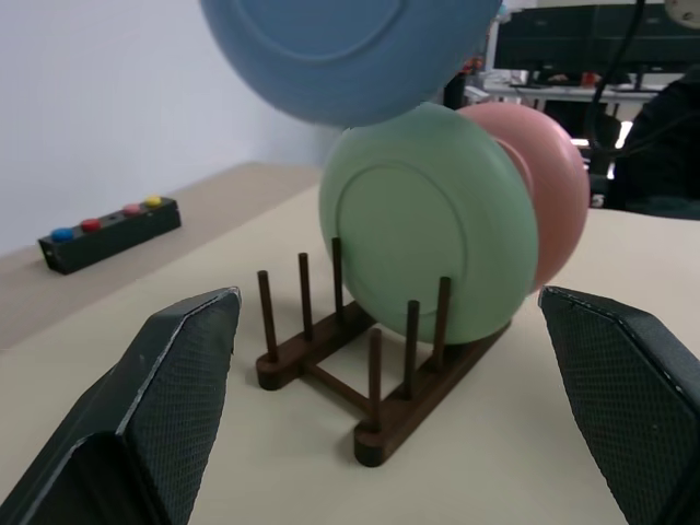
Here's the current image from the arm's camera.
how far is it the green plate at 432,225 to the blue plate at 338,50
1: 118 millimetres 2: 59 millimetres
1
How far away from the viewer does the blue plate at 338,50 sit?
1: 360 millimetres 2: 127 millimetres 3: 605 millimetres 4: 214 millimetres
4
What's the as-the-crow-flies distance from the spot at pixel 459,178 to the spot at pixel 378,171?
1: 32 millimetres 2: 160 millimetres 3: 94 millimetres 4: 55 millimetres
4
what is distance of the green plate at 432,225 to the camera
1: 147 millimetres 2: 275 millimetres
2
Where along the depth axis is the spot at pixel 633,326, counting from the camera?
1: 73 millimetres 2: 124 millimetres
1
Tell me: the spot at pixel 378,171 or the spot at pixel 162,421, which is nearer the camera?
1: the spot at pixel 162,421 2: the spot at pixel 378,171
1
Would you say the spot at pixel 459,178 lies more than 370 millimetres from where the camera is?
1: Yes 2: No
2
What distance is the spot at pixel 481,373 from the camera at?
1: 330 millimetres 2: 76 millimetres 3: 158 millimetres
1
